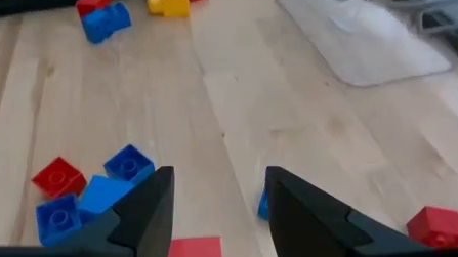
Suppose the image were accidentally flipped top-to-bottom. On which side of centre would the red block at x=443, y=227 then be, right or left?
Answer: right
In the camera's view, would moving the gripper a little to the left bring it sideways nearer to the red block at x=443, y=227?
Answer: no
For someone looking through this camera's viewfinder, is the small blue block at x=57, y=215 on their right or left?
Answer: left
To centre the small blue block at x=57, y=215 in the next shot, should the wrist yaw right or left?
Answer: left
